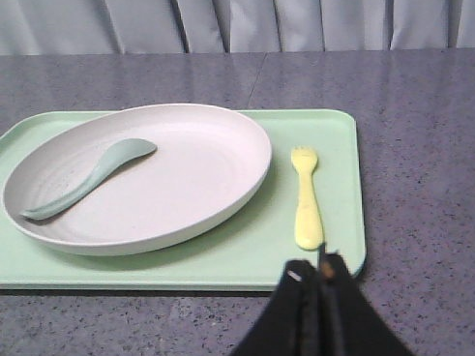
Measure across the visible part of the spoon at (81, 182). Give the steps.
Real span ≈ 13.4 cm
Edge pixels: (28, 218), (145, 140)
Span in pixels = √((145 - 28)² + (218 - 140)²) = 141 px
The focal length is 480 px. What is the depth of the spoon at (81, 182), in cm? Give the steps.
Distance from the camera = focal length · real span / span in pixels = 480 · 13.4 / 141 = 45.6 cm
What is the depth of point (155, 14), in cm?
74.0
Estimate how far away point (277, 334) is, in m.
0.08
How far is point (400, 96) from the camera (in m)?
0.60
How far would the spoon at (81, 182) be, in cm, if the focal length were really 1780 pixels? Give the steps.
Distance from the camera = focal length · real span / span in pixels = 1780 · 13.4 / 141 = 169.2 cm
